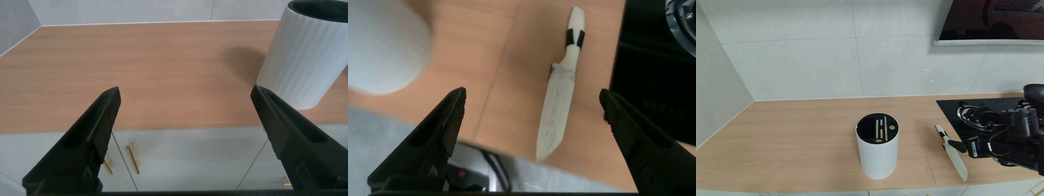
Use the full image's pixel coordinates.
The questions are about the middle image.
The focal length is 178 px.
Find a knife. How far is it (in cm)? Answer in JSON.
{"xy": [559, 98], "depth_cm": 31.3}
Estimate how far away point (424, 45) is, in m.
0.32
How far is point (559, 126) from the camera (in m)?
0.30
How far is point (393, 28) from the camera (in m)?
0.25
